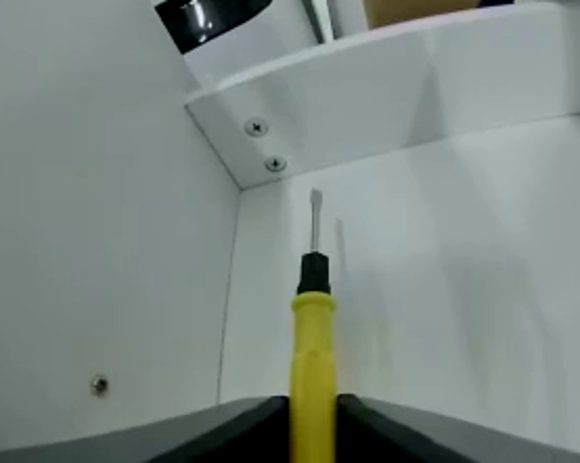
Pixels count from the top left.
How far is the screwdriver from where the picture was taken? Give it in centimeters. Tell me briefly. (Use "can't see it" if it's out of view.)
Approximately 11.4 cm.
